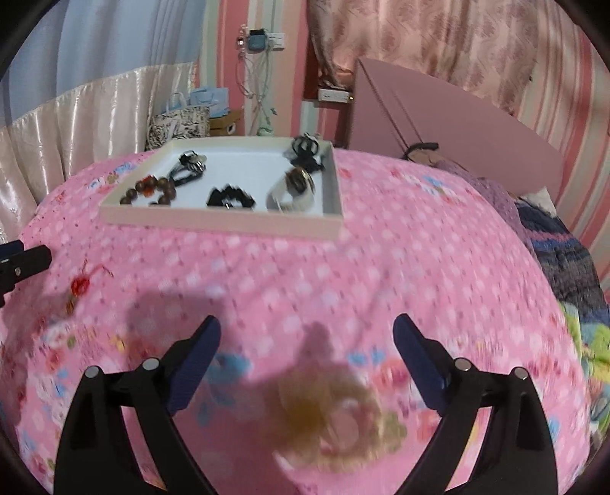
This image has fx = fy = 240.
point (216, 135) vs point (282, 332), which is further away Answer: Point (216, 135).
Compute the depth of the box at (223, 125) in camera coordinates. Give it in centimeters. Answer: 85.3 centimetres.
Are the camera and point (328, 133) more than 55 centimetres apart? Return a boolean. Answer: True
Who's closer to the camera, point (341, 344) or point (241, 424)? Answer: Point (241, 424).
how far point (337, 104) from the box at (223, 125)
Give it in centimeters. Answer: 56.5 centimetres.
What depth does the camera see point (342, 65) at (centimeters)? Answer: 88.9 centimetres.
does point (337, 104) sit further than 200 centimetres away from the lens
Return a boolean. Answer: False
